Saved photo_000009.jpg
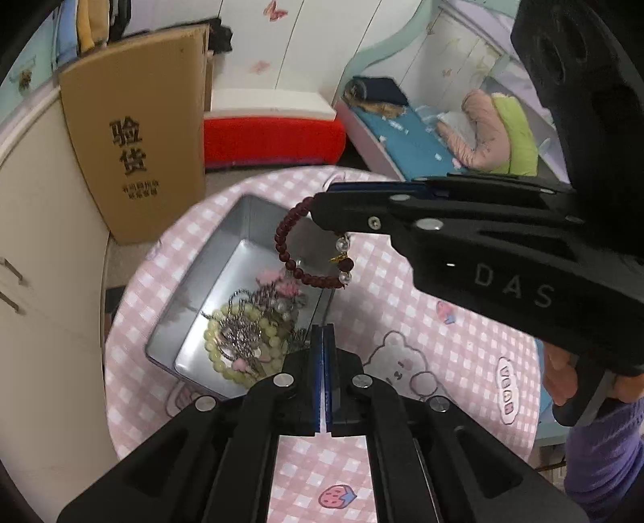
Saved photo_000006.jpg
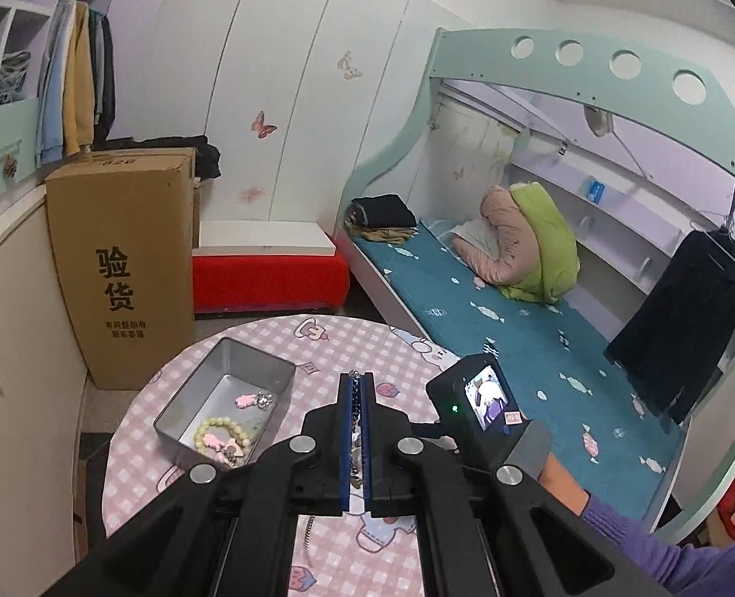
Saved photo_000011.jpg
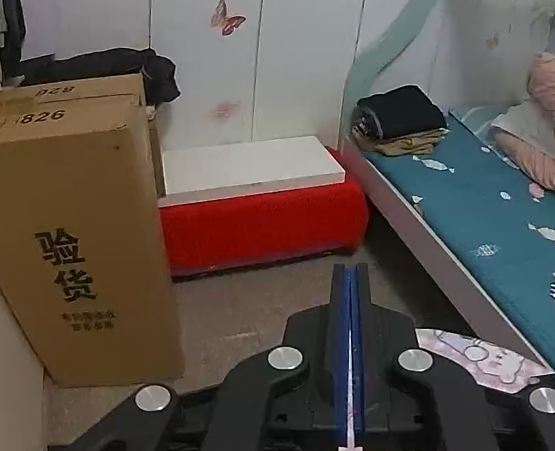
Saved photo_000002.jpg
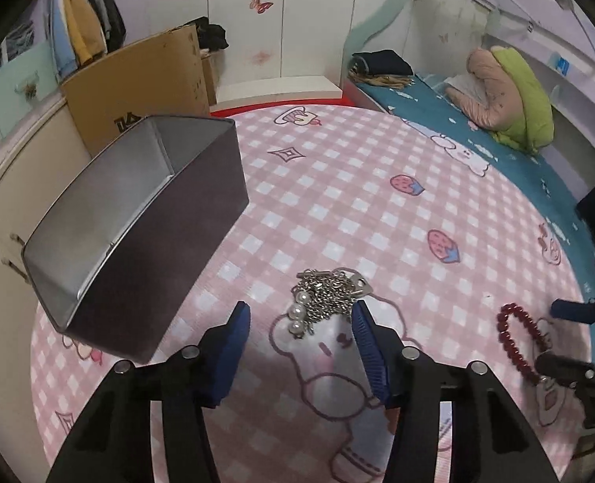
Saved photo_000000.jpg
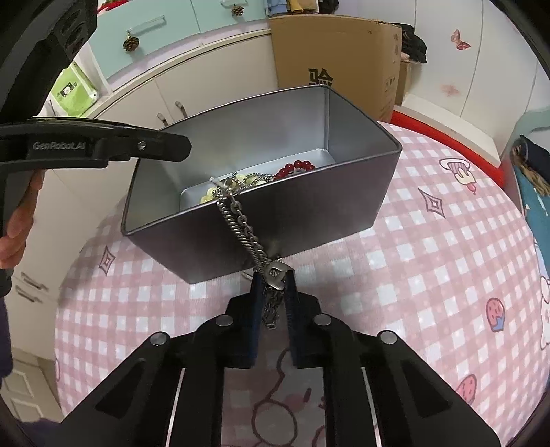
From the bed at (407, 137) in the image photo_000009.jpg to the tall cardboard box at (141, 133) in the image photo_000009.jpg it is 121 cm.
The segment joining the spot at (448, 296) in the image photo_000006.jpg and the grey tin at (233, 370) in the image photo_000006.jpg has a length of 111 cm.
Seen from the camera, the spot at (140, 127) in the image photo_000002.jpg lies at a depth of 15 cm.
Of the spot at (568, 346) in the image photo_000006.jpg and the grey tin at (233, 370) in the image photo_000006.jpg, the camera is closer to the grey tin at (233, 370) in the image photo_000006.jpg.
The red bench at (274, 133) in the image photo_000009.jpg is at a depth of 108 cm.
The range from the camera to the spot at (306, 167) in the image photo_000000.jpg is 17 cm.
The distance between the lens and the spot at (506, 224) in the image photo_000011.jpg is 121 cm.
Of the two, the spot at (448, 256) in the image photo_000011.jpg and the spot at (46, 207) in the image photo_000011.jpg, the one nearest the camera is the spot at (46, 207) in the image photo_000011.jpg.
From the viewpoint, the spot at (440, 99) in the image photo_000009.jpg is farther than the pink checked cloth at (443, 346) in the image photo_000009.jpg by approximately 118 cm.
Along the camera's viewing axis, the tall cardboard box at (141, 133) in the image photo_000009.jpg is 51 cm out.
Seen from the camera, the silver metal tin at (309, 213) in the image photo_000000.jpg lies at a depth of 11 cm.
